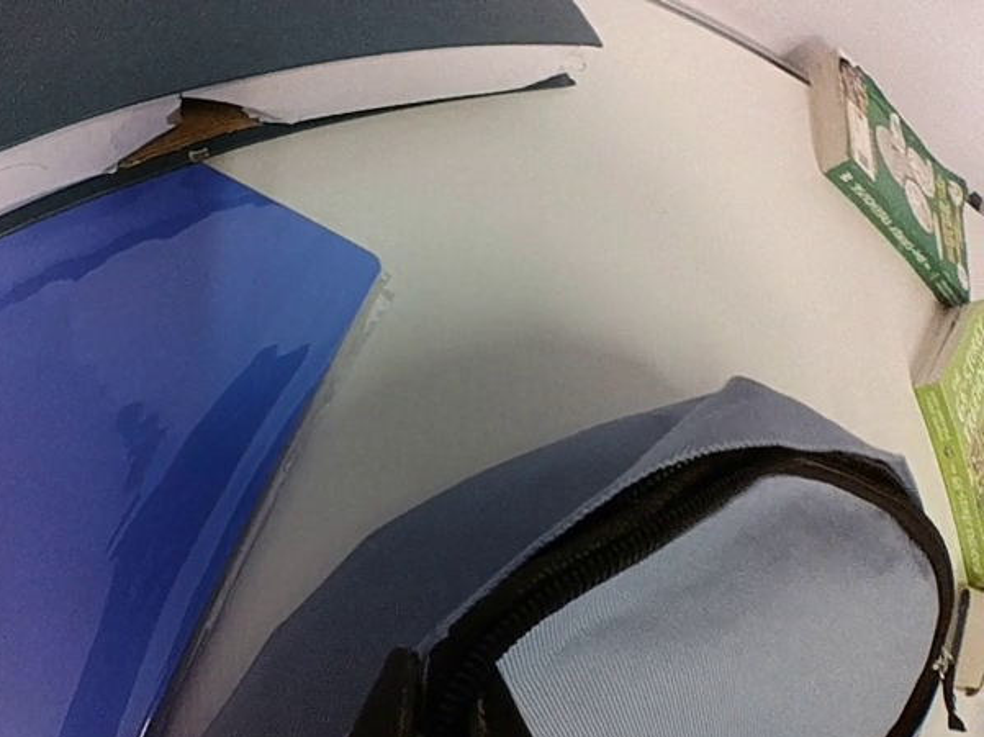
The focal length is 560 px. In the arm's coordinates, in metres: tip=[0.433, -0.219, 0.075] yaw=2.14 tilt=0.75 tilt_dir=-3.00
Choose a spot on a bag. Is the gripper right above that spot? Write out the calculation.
Bag: pixel (698, 590)
Going straight down, the gripper lands at: (373, 612)
Gap right in the image ≈ 0.097 m
Gap up in the image ≈ 0.001 m
Image right, in the arm's axes = (cos(yaw), sin(yaw)) = (cos(2.14), sin(2.14)) = (-0.539, 0.842)
Image up, in the arm's axes = (-sin(yaw), cos(yaw)) = (-0.842, -0.539)
Move = gap right × image right + gap up × image up = 0.097 × (-0.539, 0.842) + 0.001 × (-0.842, -0.539) = (-0.053, 0.081) m
Goal = tip + move = (0.433, -0.219) + (-0.053, 0.081) = (0.380, -0.138) m
Distance to move = √((-0.053)² + 0.081²) = 0.097 m
Lined up (within 0.02 m)? 0.097 ≥ 0.02, so no
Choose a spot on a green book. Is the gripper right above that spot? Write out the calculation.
Green book: pixel (870, 151)
Going straight down, the gripper lands at: (373, 612)
Gap right in the image ≈ 0.325 m
Gap up in the image ≈ 0.252 m
Image right, in the arm's axes = (cos(yaw), sin(yaw)) = (cos(2.14), sin(2.14)) = (-0.539, 0.842)
Image up, in the arm's axes = (-sin(yaw), cos(yaw)) = (-0.842, -0.539)
Move = gap right × image right + gap up × image up = 0.325 × (-0.539, 0.842) + 0.252 × (-0.842, -0.539) = (-0.387, 0.138) m
Goal = tip + move = (0.433, -0.219) + (-0.387, 0.138) = (0.046, -0.081) m
Distance to move = √((-0.387)² + 0.138²) = 0.411 m
Lined up (within 0.02 m)? 0.411 ≥ 0.02, so no
